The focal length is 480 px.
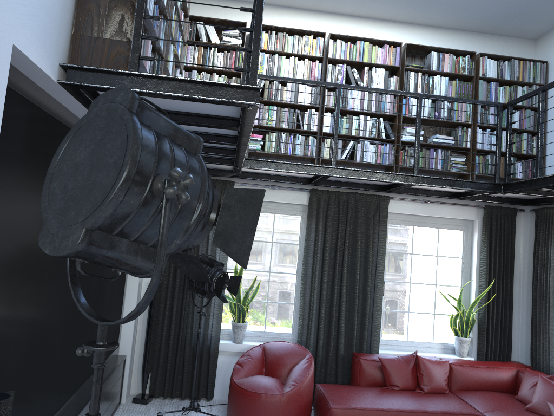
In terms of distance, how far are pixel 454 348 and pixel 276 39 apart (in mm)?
4144

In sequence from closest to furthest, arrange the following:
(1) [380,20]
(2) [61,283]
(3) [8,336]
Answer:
(3) [8,336] → (2) [61,283] → (1) [380,20]

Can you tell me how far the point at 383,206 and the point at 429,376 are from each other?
1843 mm

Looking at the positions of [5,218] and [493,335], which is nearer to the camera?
[5,218]

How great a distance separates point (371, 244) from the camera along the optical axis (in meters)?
5.43

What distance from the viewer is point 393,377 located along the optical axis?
4.87 m

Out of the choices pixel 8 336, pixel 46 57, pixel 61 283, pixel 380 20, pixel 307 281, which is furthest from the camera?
pixel 380 20

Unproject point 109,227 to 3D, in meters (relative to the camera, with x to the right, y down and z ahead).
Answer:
(-0.33, 0.08, 0.95)

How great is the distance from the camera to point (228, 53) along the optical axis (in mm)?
5315

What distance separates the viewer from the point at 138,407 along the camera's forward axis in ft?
15.8

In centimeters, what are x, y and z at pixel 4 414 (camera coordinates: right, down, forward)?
(-85, 70, 149)

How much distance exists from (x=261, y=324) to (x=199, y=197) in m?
4.68

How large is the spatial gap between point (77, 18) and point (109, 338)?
3.05 metres

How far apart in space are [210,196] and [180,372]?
4.54 m

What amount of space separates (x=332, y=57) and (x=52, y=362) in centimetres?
411

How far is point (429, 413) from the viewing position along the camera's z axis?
4384mm

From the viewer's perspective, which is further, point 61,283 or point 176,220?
point 61,283

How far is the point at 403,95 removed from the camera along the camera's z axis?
189 inches

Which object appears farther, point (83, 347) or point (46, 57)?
point (46, 57)

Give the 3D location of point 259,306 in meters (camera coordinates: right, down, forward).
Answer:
(-0.20, 1.35, 5.51)

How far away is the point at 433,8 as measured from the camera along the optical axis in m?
5.45

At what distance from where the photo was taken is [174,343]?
5149mm

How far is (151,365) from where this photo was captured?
5001mm
